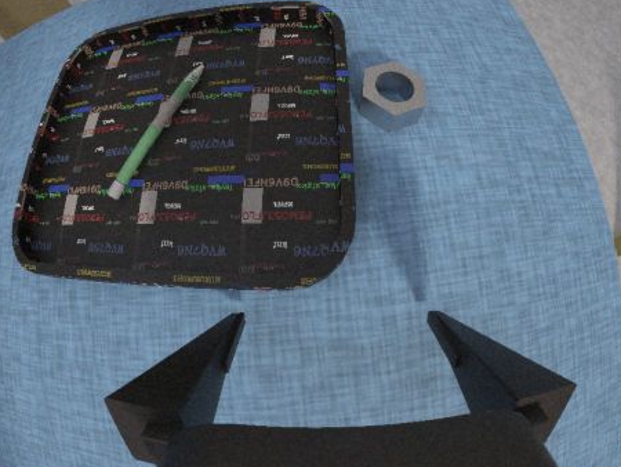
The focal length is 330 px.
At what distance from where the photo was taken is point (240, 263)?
0.146 m

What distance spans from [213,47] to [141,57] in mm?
52

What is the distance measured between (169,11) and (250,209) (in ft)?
0.585

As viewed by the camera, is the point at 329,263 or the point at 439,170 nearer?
the point at 329,263

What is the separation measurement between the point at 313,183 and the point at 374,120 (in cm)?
4.7

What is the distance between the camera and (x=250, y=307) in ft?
0.473

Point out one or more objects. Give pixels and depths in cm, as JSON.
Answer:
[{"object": "tray", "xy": [207, 160], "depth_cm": 15.8}, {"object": "nut", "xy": [398, 84], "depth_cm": 16.2}, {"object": "pen", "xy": [153, 133], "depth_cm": 15.7}]

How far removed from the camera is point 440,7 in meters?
0.190

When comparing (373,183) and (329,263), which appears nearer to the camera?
(329,263)

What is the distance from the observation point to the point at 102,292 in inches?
5.75

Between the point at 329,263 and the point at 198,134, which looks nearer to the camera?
the point at 329,263

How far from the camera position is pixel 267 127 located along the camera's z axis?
16.2cm

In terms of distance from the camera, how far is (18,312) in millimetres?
143

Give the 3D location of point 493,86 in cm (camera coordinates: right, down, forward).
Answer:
(11.5, -9.2, 17.2)

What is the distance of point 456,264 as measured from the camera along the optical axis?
14.7 centimetres

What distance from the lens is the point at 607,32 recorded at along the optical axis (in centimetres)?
119.3

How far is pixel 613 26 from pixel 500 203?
2576 mm

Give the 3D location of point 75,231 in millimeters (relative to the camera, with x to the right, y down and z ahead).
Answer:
(-130, 0, 151)
